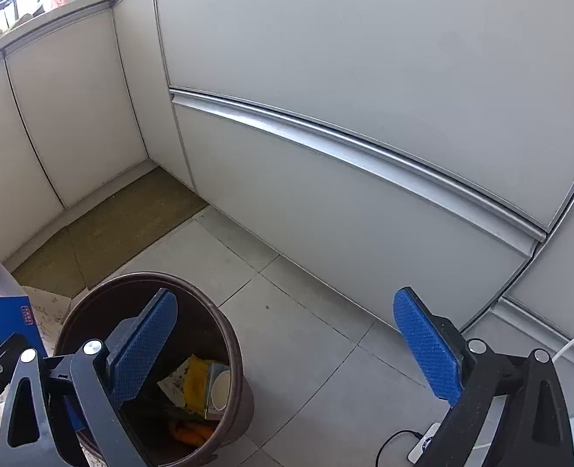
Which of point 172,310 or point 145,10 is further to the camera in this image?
point 145,10

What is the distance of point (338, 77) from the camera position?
256 mm

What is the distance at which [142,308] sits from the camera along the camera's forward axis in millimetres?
349

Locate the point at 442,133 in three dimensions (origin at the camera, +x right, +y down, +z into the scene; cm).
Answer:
(15.2, -9.4, 21.5)

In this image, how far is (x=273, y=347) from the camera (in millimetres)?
540

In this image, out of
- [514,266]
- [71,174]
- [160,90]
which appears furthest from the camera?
[71,174]

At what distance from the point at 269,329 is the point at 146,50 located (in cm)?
75.8

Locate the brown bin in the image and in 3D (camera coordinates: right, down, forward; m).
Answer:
(239, 368), at (-0.047, 0.137, 0.243)

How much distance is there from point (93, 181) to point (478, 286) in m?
1.152

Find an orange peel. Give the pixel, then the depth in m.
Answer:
(192,433), 0.382 m

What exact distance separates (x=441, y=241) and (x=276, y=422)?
0.436 m

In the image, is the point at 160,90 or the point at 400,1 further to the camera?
the point at 160,90

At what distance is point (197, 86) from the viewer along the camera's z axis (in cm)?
45.0

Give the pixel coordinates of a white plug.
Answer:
(426, 442)

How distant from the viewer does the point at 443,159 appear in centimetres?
23.0

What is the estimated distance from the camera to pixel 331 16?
0.210 meters

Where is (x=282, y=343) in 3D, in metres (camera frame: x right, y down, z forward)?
(-0.009, 0.238, 0.545)

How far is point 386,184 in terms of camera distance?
0.301 metres

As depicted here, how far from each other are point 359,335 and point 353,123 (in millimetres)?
449

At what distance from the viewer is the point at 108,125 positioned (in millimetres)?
752
